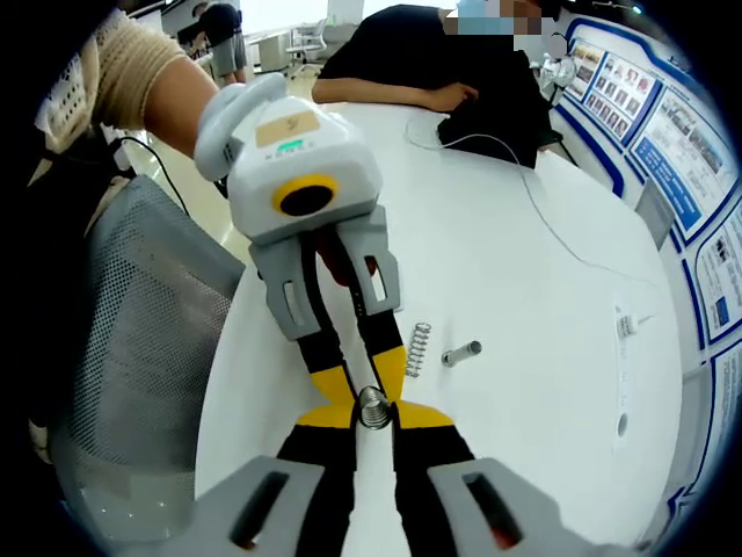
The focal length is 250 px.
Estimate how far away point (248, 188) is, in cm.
7.6
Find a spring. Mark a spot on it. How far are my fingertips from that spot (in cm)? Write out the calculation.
Where the fingertips would meet: at (383, 398), depth ≈ 12.5 cm
Spring: at (421, 333), depth ≈ 23.7 cm
Ahead = object depth − fingertip depth = 23.7 − 12.5 = 11.2 cm
Right of the fingertips ≈ 4.1 cm
Down from the fingertips ≈ -1.5 cm
Straight-line distance = √(ahead² + right² + down²) = √(11.2² + 4.1² + (-1.5)²) = 12.0 cm
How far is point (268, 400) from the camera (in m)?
0.196
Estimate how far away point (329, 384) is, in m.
0.135
